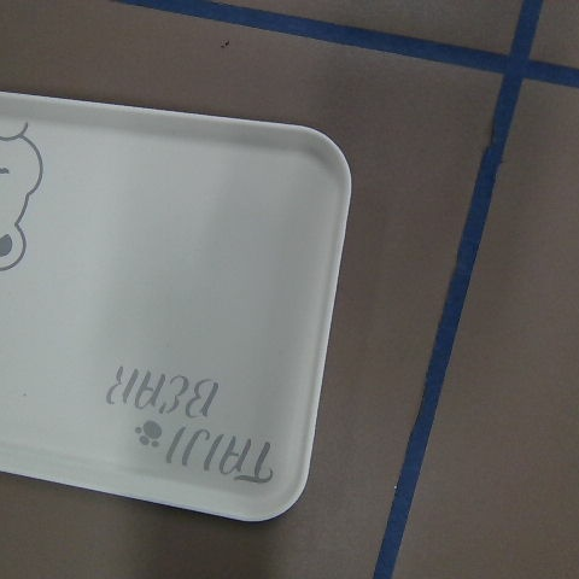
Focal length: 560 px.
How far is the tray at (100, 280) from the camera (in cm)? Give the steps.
Real size ~ 22.5 cm
Edges: (67, 483), (111, 105)
Size in pixels = sqrt((111 - 67)**2 + (483 - 105)**2) = 381 px
Depth = focal length * real size / size in pixels = 560 * 22.5 / 381 = 33.1 cm
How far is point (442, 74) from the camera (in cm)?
30.5
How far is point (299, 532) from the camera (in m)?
0.323
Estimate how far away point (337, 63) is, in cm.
31.2
